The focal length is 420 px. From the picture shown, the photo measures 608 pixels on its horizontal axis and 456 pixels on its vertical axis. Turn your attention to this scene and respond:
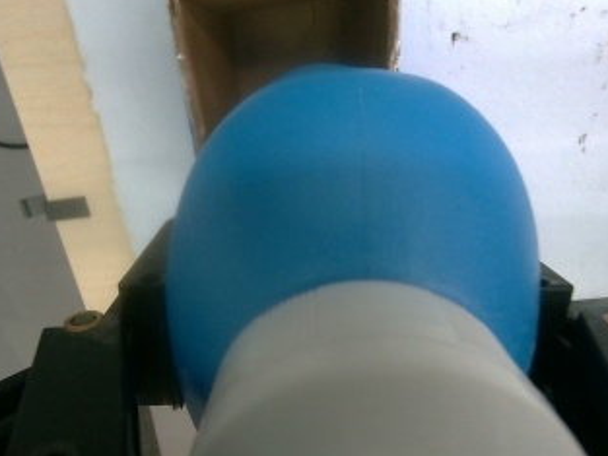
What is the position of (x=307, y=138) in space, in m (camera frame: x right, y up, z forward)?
(0.001, 0.017, 0.081)

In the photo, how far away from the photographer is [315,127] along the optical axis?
0.082m

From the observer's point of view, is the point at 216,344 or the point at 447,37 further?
the point at 447,37

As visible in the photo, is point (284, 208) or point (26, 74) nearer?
point (284, 208)

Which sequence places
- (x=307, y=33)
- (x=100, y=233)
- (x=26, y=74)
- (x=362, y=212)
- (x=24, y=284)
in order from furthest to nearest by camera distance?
(x=24, y=284) → (x=100, y=233) → (x=26, y=74) → (x=307, y=33) → (x=362, y=212)

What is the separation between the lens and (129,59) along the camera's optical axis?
0.345 meters

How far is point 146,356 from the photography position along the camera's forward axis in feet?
0.302

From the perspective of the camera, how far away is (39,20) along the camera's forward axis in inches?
13.29

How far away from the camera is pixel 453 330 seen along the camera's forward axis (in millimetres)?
64

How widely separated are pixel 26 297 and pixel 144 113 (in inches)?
43.28

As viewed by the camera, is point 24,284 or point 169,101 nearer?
point 169,101

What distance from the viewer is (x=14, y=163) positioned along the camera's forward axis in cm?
102.7

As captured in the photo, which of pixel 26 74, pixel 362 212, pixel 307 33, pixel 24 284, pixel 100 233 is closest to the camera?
pixel 362 212

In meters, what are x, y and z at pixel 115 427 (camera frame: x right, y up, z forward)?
(-0.028, -0.030, 0.061)

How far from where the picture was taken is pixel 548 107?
14.26 inches

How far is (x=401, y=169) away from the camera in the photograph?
7.9 centimetres

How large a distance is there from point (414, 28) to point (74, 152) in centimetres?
31.7

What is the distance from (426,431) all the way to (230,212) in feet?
0.166

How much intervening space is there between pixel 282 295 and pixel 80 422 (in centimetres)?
3.7

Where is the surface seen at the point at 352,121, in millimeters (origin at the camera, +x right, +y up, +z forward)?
(9, 21, 83)

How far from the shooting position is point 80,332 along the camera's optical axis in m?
0.080

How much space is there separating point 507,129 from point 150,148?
0.313 metres

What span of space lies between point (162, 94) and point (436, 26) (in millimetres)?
231
